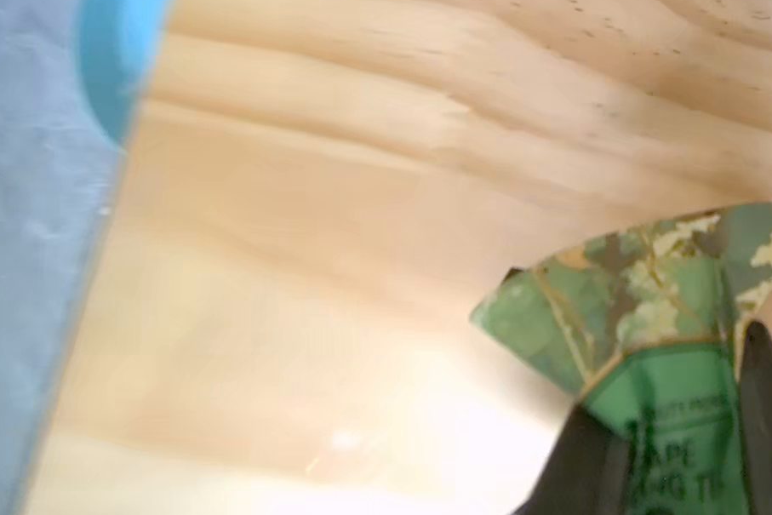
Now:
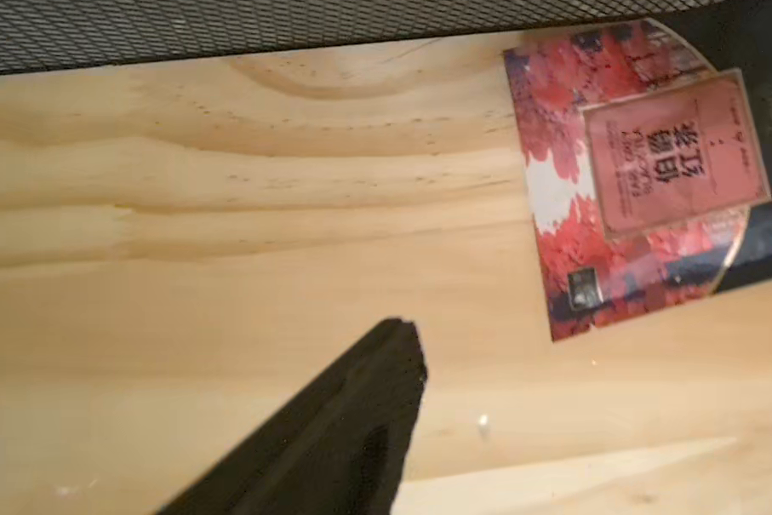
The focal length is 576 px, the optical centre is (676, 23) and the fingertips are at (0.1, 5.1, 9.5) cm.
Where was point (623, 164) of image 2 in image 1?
out of view
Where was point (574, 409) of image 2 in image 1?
out of view
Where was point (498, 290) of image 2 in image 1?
out of view
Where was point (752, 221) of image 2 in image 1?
out of view
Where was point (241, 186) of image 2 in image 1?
[606, 121]
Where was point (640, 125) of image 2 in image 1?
out of view
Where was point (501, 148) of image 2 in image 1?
out of view
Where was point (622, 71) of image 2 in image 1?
out of view
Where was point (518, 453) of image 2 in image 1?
out of view
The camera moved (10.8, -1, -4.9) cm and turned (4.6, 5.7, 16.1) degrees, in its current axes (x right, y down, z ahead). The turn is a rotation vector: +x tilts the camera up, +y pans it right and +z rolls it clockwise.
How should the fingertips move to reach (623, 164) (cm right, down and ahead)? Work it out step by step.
In image 1: out of view, so can't triangulate
Depth by eye ≈ 17.6 cm
Right of the camera ≈ -1.6 cm
Down from the camera ≈ 4.0 cm
Offset = (right, down, depth) - fingertips = (-1.6, 4.0, 17.6) - (0.1, 5.1, 9.5) = (-1.7, -1.1, 8.1) cm
Between the fingers? no
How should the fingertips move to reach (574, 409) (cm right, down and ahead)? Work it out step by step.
In image 1: out of view, so can't triangulate
Depth by eye ≈ 16.1 cm
Right of the camera ≈ -2.9 cm
Down from the camera ≈ 10.1 cm
Offset = (right, down, depth) - fingertips = (-2.9, 10.1, 16.1) - (0.1, 5.1, 9.5) = (-3.0, 5.0, 6.6) cm
Between the fingers? no
